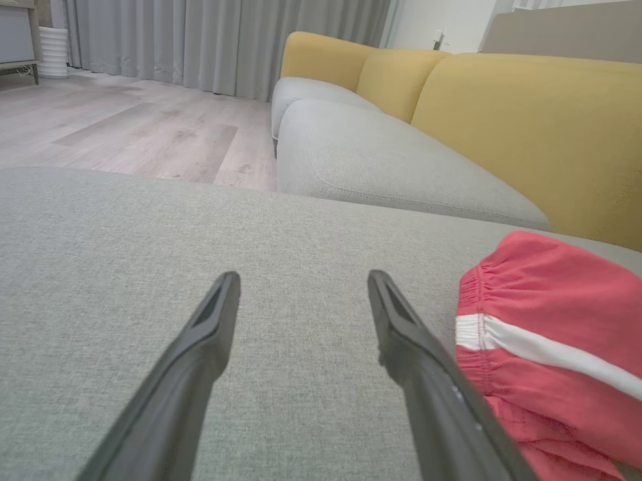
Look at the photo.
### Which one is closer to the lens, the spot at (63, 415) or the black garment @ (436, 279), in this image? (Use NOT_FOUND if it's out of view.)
NOT_FOUND

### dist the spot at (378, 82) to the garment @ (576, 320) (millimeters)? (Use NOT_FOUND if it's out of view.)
about 2288 mm

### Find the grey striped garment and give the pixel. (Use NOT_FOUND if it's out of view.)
NOT_FOUND

